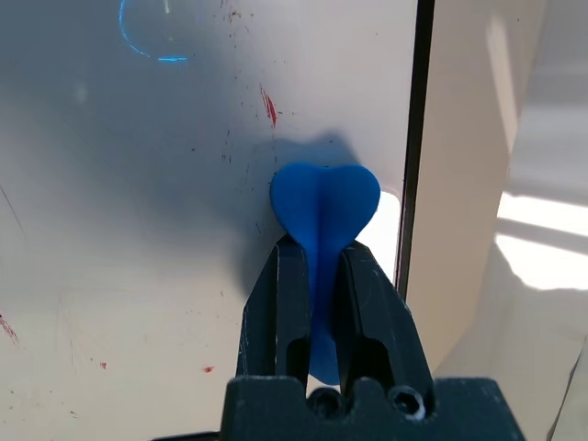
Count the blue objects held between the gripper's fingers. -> One
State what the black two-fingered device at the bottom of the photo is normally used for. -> Grasping and holding objects
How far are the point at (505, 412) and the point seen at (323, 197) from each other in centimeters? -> 7 cm.
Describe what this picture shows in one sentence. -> A black two-fingered gripper holds a blue object with a two-lobed, heart-like end above a pale surface marked with red smudges and a blue curved line.
